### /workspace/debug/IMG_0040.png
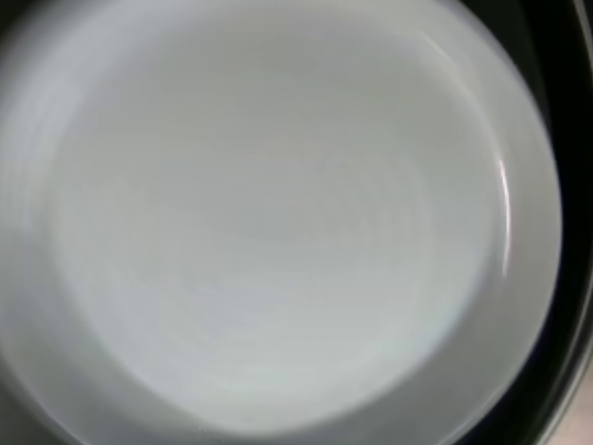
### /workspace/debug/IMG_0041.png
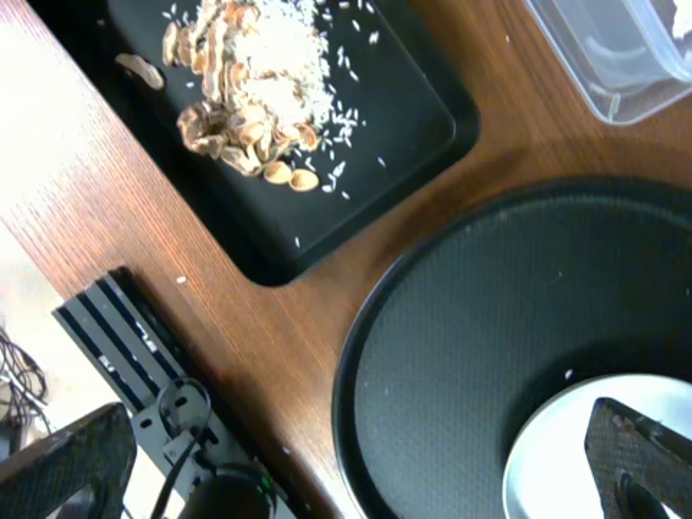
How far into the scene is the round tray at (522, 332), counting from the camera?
0.344 m
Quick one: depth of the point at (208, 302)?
0.364 m
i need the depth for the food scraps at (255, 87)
0.328 m
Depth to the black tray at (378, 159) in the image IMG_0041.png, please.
0.331 m
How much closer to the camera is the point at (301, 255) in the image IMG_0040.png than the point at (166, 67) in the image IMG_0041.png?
0.102 m
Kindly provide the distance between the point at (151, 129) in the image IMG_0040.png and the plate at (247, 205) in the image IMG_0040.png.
0.041 m
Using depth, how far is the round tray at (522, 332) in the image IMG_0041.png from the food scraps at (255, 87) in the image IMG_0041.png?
0.261 m
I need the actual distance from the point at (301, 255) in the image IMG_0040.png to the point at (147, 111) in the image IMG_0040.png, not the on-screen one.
0.072 m
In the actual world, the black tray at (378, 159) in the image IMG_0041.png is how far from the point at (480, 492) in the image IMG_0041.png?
0.276 m
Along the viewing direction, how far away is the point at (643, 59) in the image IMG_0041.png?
0.295 m
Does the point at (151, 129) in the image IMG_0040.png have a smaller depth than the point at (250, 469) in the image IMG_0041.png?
Yep
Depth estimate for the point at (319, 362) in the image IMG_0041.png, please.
0.365 m
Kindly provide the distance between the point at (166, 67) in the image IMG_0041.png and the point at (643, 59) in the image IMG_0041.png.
0.323 m
